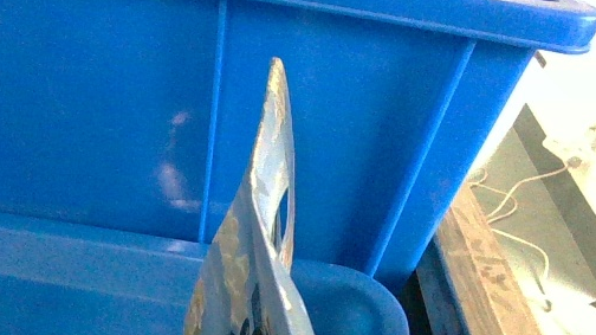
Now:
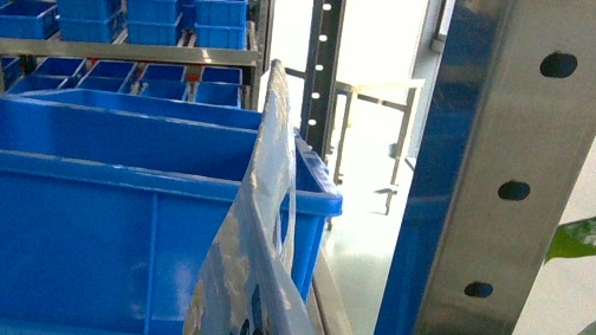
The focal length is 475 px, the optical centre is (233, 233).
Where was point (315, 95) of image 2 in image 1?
out of view
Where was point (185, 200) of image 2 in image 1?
[283, 3]
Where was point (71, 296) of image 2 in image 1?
[84, 172]
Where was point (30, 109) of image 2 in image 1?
out of view
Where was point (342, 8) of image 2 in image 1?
out of view
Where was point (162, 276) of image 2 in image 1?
[231, 146]
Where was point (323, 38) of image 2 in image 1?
out of view
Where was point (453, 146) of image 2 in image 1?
out of view
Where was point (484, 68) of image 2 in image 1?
out of view
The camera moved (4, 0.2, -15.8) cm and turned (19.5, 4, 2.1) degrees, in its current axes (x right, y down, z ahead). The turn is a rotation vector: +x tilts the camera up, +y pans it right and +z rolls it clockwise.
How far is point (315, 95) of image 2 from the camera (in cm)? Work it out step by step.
Match in image 1: out of view, so can't triangulate
Depth ≈ 82.3 cm
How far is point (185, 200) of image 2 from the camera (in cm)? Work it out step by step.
Match in image 1: (283, 3)
Lens distortion: small
Without the rotation = (283, 3) rotated by (-19.5, -4, -2.1) degrees = (241, 180)
Shift in x = 241 − 185 = 56 px
Pixels from centre = 241 − 233 = 8 px
Depth = (focal length × move right − pixels from centre × move ahead) / shift = (475 × 4 − 8 × (-15.8)) / 56 = (1900 − (-126.4)) / 56 = 2026.4 / 56 = 36.2 cm
